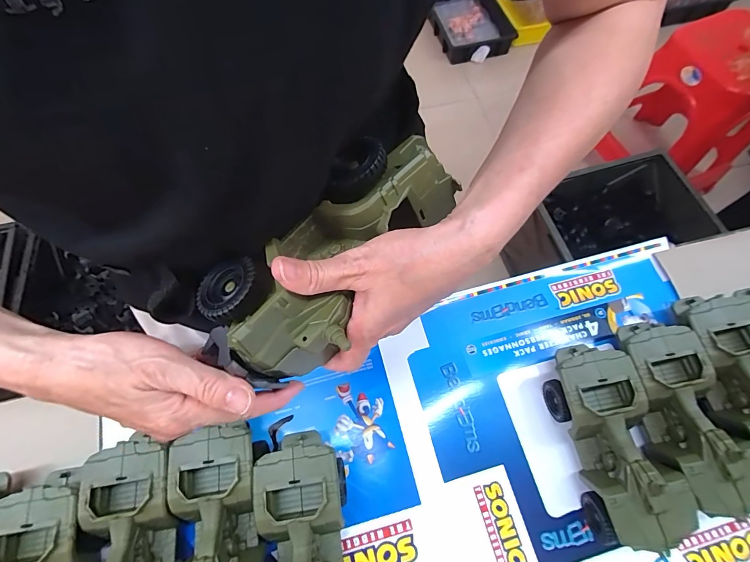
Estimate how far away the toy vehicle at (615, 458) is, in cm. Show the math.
Opposite edges: (573, 345), (667, 552)
True size ~ 23.3 cm
Apparent size = sqrt((667 - 573)**2 + (552 - 345)**2) = 227 px
Focal length ~ 380 px
Depth = focal length * true size / apparent size = 380 * 23.3 / 227 = 39.0 cm
